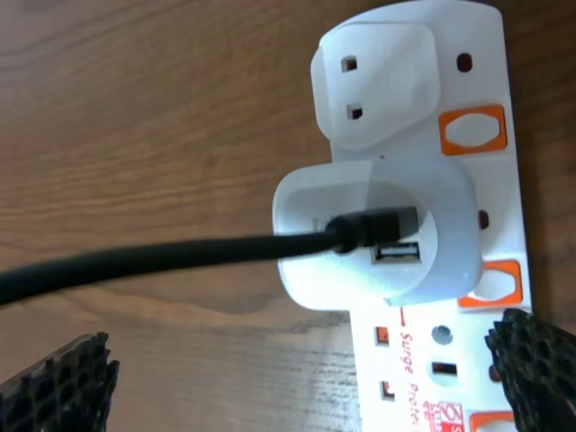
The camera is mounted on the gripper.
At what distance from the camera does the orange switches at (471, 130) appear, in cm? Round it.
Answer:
13 cm from the camera.
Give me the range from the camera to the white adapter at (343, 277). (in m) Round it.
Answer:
Roughly 0.13 m.
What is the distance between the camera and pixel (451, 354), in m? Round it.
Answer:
That's 0.14 m.
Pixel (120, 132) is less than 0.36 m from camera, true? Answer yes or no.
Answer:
yes
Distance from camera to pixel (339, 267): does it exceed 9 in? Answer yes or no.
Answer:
no
